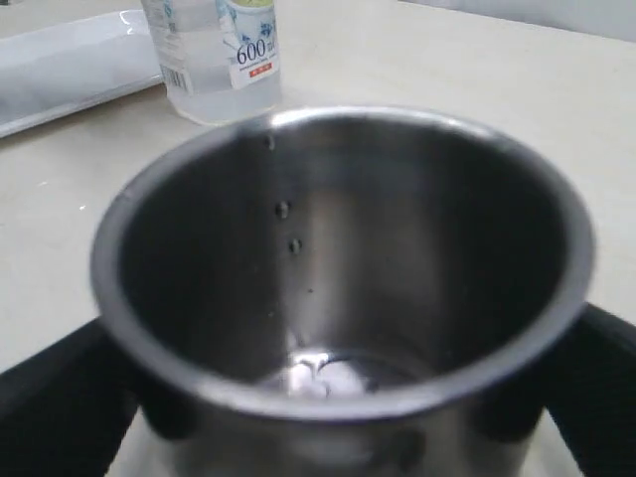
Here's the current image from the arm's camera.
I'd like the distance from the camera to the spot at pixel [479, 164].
3.7 inches.
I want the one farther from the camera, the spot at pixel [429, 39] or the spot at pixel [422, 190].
The spot at pixel [429, 39].
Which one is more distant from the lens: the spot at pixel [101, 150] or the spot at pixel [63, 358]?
The spot at pixel [101, 150].
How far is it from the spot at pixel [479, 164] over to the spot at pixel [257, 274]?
2.2 inches.
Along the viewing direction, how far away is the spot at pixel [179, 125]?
11.4 inches.
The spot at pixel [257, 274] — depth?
4.7 inches.
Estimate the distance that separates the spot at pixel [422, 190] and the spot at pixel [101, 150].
8.5 inches.
